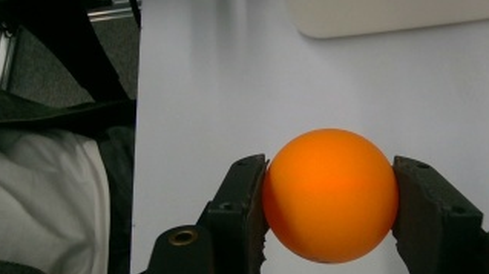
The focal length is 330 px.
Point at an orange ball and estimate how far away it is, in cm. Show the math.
Position in the image: (330, 198)
Endpoints: (283, 148), (378, 244)
Apparent span = sqrt((378 - 283)^2 + (244 - 148)^2) = 135 px
True span ≈ 3.5 cm
Depth = focal length * true span / apparent span = 330 * 3.5 / 135 = 8.6 cm
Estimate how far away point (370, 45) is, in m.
0.313
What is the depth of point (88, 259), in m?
0.360
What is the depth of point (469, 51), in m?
0.302
